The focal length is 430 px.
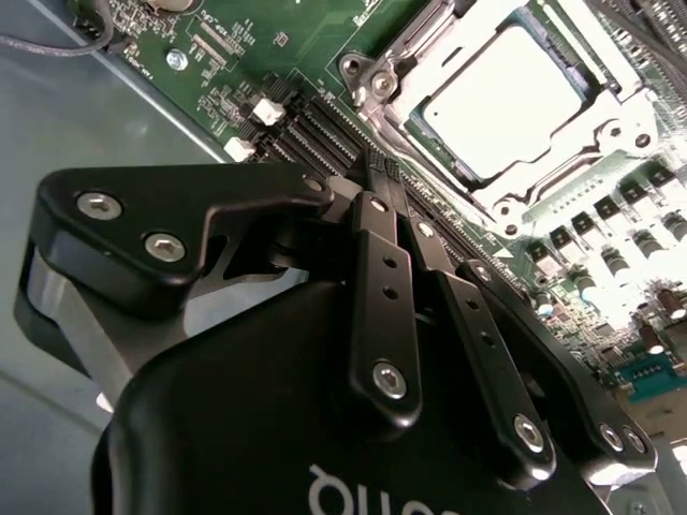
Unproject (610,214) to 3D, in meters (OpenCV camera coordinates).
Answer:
(0.107, -0.017, 0.168)

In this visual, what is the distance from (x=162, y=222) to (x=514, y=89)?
0.126 metres

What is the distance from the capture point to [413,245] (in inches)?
4.84

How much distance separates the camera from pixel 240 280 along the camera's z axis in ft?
0.368

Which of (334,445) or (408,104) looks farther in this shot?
(408,104)

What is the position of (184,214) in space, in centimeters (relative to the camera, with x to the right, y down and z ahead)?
(-3.1, -0.8, 8.3)

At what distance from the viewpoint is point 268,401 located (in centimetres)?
6.4

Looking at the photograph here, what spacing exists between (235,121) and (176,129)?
24mm

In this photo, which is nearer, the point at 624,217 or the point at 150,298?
the point at 150,298

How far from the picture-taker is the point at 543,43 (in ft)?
0.463

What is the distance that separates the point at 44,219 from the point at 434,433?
0.075 m

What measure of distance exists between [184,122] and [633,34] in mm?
167

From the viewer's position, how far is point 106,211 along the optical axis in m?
0.074

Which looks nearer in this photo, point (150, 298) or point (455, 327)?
point (150, 298)

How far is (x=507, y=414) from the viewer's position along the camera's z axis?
0.074 m

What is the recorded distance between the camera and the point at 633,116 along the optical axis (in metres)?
0.148

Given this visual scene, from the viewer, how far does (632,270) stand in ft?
0.589

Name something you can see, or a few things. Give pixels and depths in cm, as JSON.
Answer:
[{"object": "green motherboard", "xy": [231, 48], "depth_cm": 16.3}]
